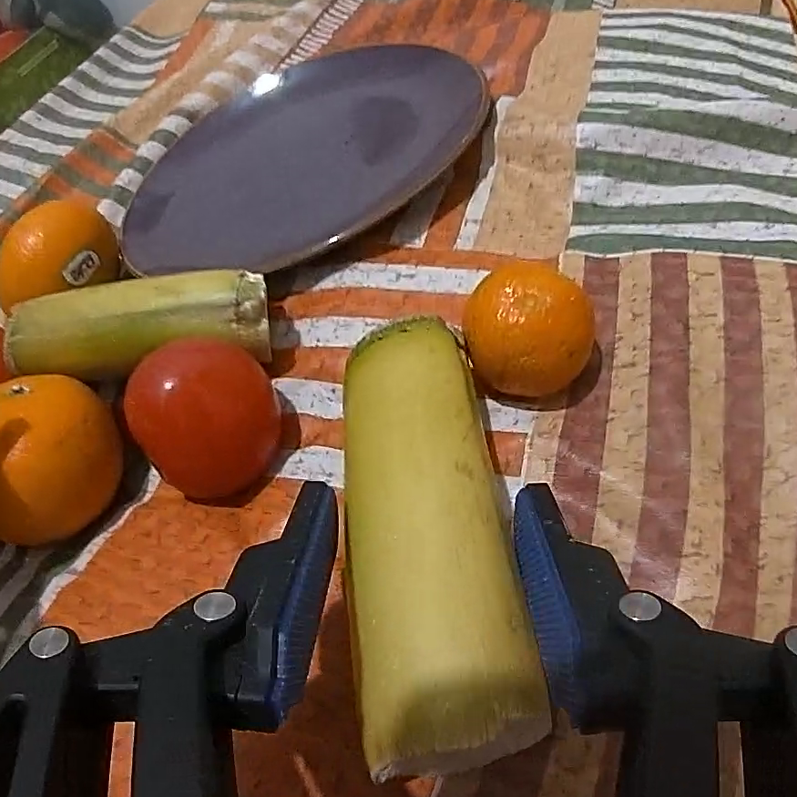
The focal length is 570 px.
Prompt: the tiny orange @ (526,321), width
A: 35 millimeters B: 17 millimeters C: 4 millimeters D: 8 millimeters
Response: A

Prompt: Pick the farther one: the red tomato @ (201,407) or the plate.
A: the red tomato B: the plate
Response: B

Prompt: What is the distance between the plate @ (328,145) and the red tomato @ (201,407), measured point to point?
A: 173 millimeters B: 83 millimeters
Response: A

